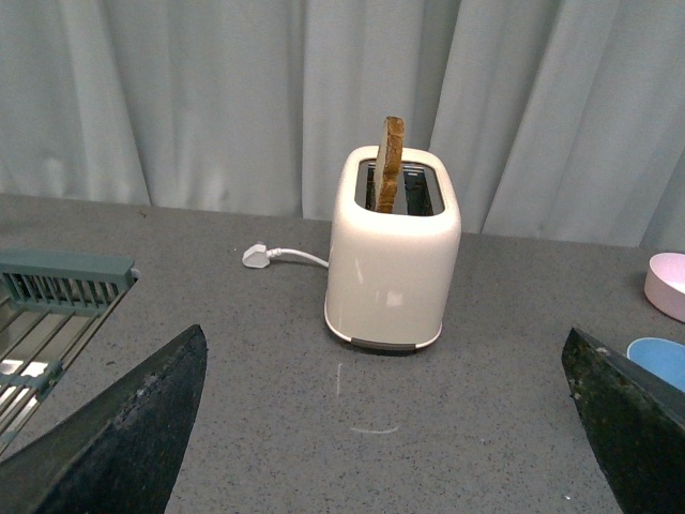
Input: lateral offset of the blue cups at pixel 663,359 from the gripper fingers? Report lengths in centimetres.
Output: right 29.4
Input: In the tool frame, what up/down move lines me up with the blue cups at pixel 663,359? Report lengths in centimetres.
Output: down 20.8
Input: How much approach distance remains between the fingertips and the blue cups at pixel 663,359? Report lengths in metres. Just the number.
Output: 0.222
